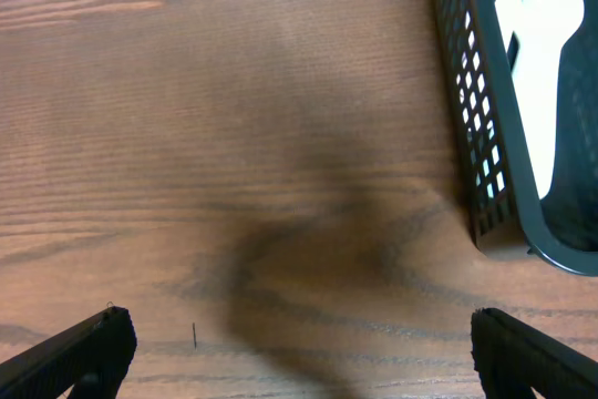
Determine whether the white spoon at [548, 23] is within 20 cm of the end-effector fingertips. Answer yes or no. no
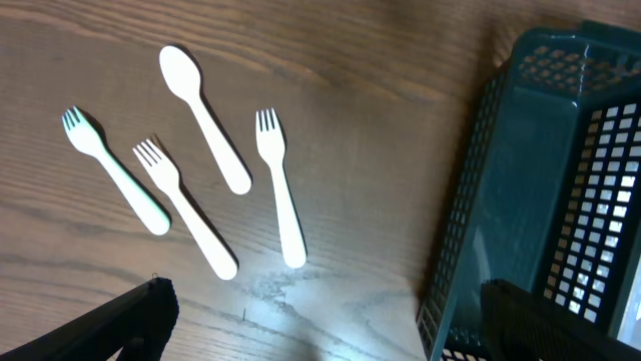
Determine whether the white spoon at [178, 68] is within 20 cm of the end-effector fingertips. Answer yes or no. no
